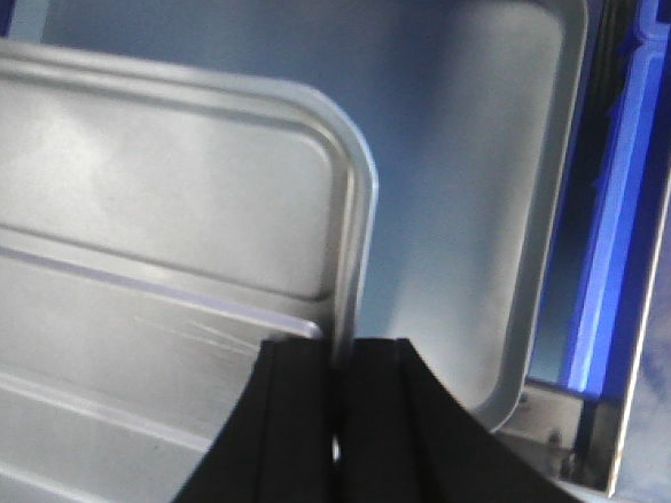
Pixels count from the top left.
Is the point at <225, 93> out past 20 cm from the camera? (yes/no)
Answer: no
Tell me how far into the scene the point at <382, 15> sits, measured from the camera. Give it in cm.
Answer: 33.2
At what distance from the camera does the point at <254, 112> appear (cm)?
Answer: 13.3
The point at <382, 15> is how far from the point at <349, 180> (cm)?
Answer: 24.0
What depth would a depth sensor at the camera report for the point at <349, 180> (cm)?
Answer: 12.7
